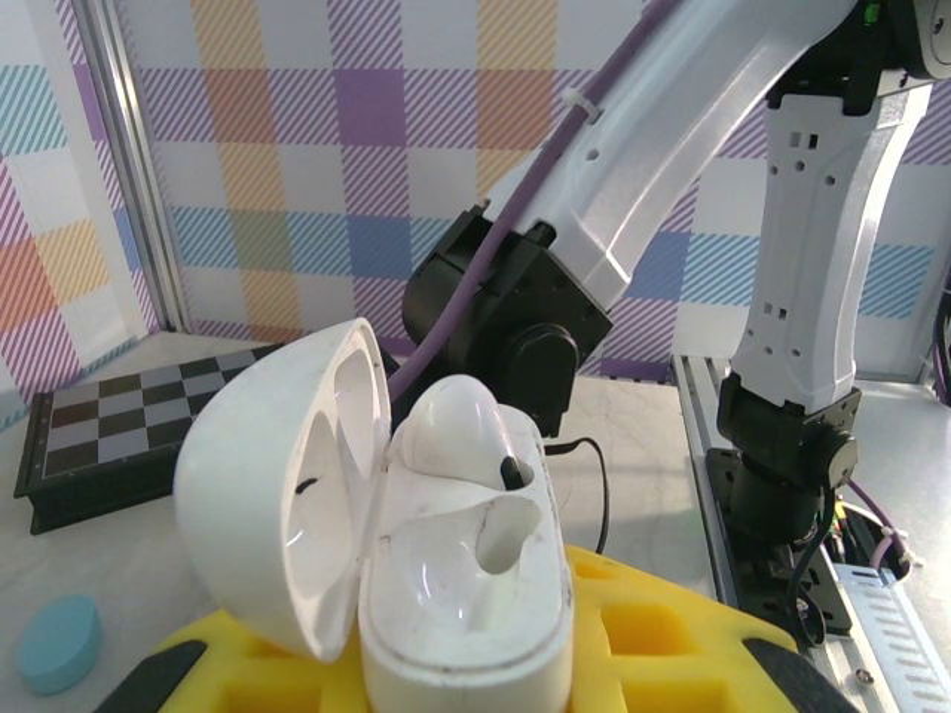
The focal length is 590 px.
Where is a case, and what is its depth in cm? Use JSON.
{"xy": [461, 594], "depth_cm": 5.5}
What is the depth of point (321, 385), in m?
0.063
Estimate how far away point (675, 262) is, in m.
0.716
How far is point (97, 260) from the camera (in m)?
0.764
